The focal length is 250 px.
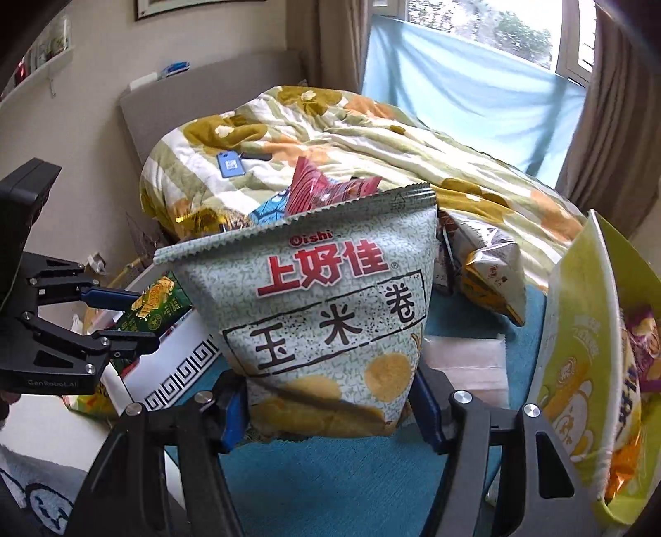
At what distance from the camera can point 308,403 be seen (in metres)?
0.08

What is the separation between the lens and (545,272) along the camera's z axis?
47.5 cm

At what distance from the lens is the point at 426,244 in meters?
0.09

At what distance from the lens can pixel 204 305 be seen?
0.07 metres

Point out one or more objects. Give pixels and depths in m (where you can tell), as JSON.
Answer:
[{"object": "corn-roll bag", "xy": [326, 322], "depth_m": 0.080}, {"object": "teal cloth", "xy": [331, 475], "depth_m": 0.138}, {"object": "yellow-green paper bag", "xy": [578, 351]}]

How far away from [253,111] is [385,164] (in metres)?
0.58

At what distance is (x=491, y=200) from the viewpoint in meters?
0.66

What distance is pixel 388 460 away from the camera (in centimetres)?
14.2

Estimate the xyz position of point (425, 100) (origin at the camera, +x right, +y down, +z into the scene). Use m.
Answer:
(0.533, -1.018, 1.092)

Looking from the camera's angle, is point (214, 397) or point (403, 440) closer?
point (214, 397)

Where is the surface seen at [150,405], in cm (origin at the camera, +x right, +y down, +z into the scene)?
(-15.4, 10.8, 15.6)

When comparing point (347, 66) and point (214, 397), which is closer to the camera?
point (214, 397)

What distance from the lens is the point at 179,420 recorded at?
0.06 meters

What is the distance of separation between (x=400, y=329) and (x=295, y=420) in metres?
0.05

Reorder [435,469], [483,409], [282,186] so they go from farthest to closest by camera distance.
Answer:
[282,186]
[435,469]
[483,409]

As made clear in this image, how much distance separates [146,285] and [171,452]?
168 millimetres

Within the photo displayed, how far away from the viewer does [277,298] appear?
7.8cm

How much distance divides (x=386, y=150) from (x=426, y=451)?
0.90 metres
